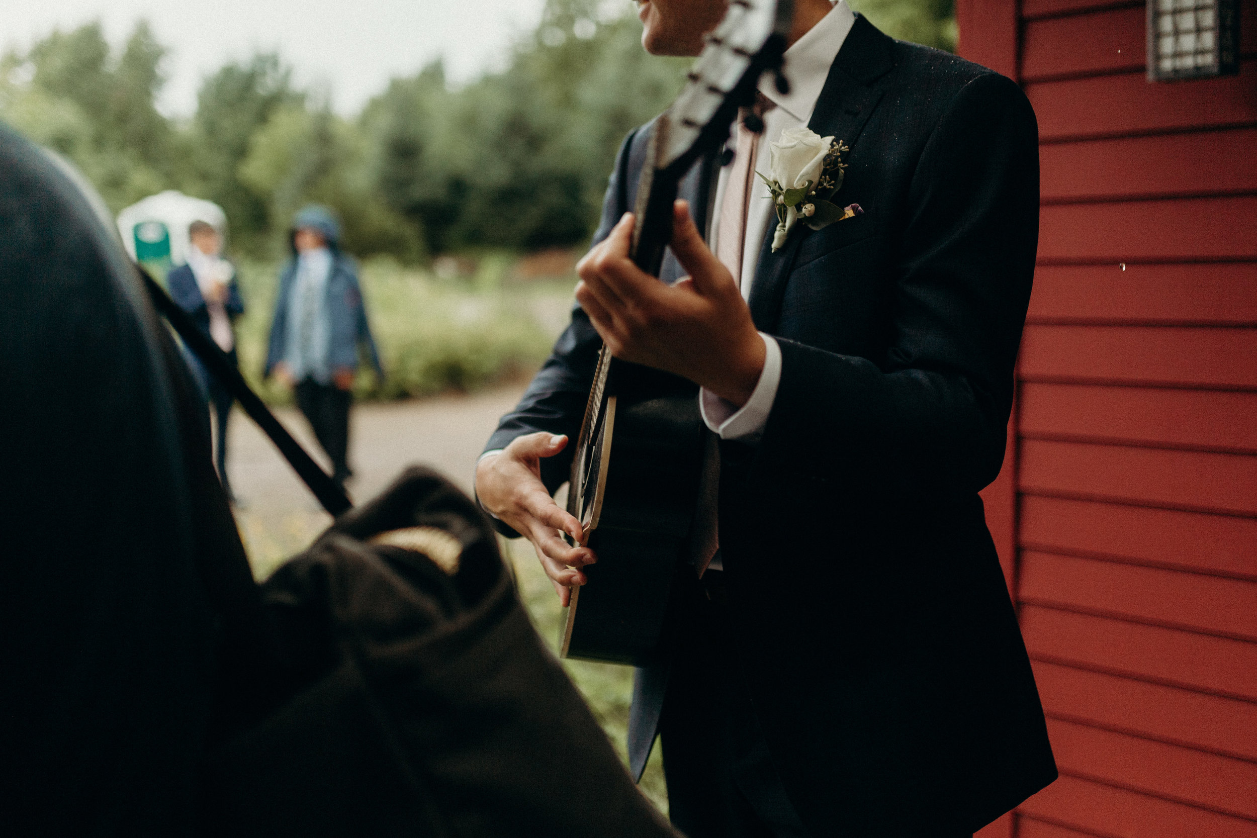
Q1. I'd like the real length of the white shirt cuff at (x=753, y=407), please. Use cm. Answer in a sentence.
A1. Measured end to end, the white shirt cuff at (x=753, y=407) is approximately 9.0 centimetres.

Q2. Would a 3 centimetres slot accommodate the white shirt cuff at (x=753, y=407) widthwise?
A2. no

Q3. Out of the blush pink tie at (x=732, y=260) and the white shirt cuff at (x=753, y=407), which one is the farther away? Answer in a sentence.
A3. Of the blush pink tie at (x=732, y=260) and the white shirt cuff at (x=753, y=407), the one with the larger depth is the blush pink tie.

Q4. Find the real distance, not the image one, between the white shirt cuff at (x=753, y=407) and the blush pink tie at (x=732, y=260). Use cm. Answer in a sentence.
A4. Measured in 3D, the distance from the white shirt cuff at (x=753, y=407) to the blush pink tie at (x=732, y=260) is 31.4 centimetres.

